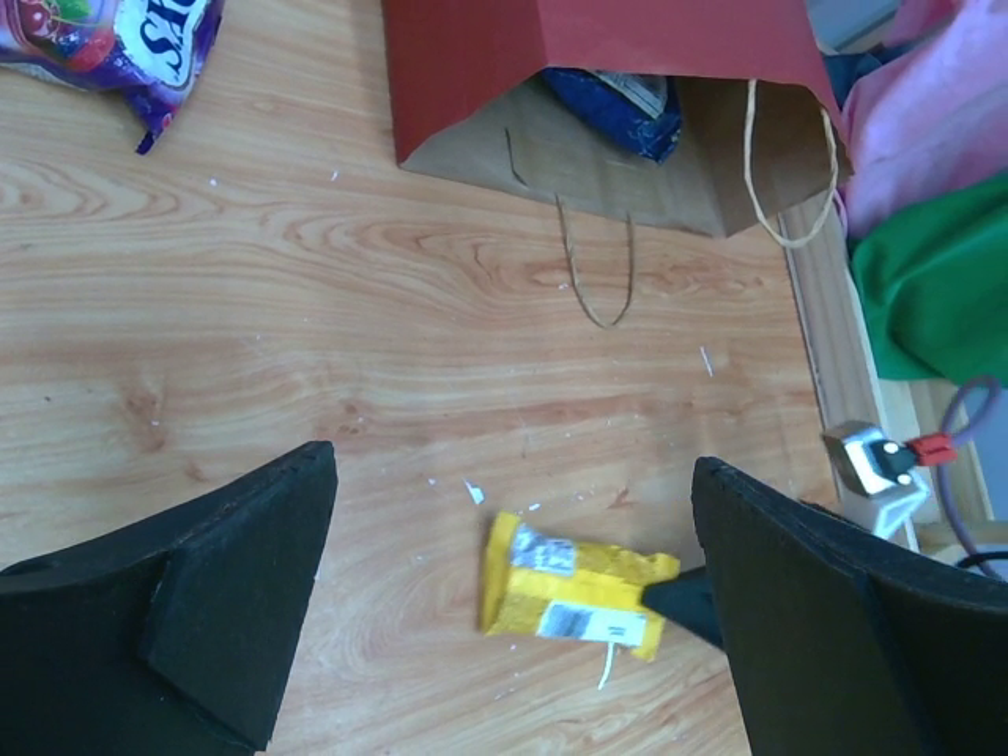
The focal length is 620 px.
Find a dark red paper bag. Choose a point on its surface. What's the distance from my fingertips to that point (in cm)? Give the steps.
Where the fingertips would meet: pixel (510, 460), depth ≈ 14.9 cm
Dark red paper bag: pixel (438, 43), depth ≈ 33.5 cm
Forward = object depth − fingertip depth = 33.5 − 14.9 = 18.6 cm
Right of the fingertips ≈ -4.0 cm
Down from the fingertips ≈ -20.5 cm
Straight-line distance = √(forward² + right² + down²) = √(18.6² + (-4.0)² + (-20.5)²) = 28.0 cm
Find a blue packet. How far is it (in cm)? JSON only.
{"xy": [635, 109], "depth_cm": 44.2}
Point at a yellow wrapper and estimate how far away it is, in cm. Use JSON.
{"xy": [547, 586], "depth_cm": 33.5}
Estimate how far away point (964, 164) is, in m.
0.577
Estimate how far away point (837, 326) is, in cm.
58.9
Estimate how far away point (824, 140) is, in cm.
45.5
